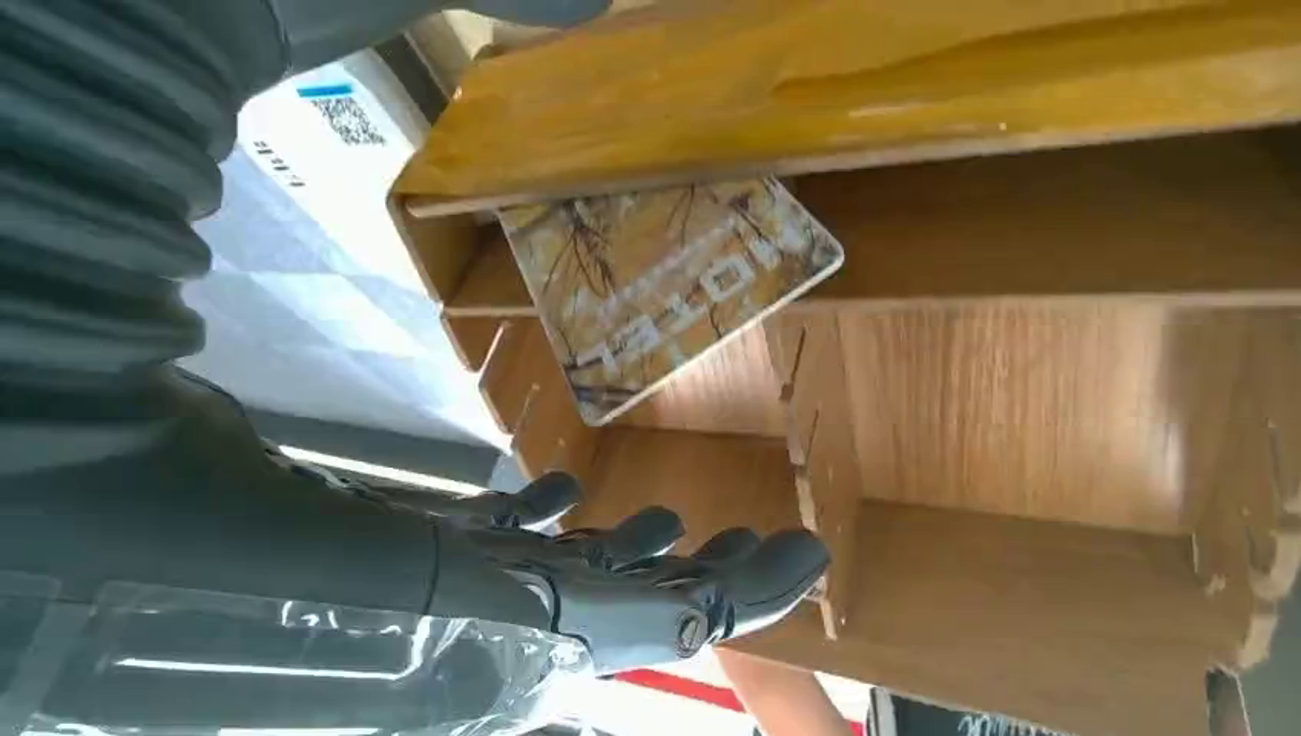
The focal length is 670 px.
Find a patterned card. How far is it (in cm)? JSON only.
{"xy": [662, 267], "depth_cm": 12.8}
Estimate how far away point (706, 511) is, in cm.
24.4
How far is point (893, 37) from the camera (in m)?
0.126
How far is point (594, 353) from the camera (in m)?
0.124
